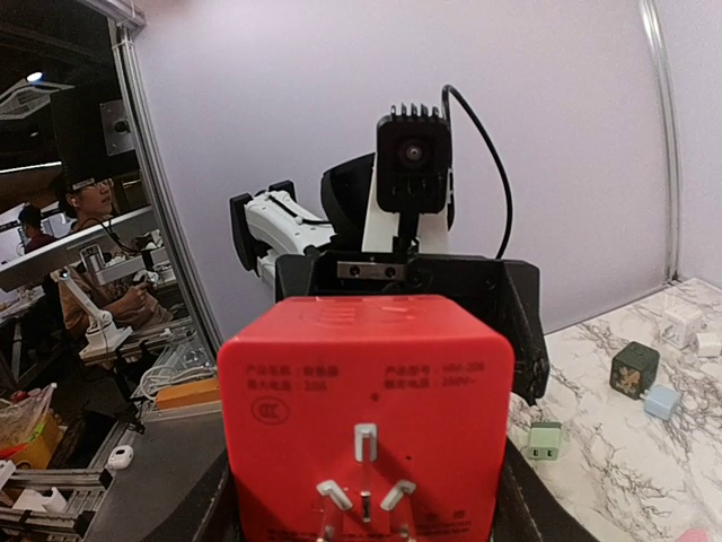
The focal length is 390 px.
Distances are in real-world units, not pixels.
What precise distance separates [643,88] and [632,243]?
13.73 inches

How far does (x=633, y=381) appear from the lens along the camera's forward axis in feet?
1.40

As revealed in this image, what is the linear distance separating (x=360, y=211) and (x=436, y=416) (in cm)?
21.6

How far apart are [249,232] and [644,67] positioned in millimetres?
881

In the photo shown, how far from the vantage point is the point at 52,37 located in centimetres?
208.3

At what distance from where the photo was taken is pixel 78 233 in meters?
0.63

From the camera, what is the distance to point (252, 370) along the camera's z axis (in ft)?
0.24

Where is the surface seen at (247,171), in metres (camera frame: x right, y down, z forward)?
(-0.171, -0.159, 0.612)

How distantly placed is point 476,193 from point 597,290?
0.37m

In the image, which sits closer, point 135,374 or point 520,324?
point 520,324

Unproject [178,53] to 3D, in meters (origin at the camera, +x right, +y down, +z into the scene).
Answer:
(-0.291, -0.360, 0.543)

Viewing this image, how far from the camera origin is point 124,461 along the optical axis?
540 millimetres

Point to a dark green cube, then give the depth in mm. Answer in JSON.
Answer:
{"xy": [636, 368], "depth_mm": 418}

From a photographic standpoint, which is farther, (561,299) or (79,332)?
(79,332)

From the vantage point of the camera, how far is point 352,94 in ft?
1.94

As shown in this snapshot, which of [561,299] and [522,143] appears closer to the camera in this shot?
[522,143]

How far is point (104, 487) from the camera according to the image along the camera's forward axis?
48.7cm

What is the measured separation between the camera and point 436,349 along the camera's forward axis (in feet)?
0.24
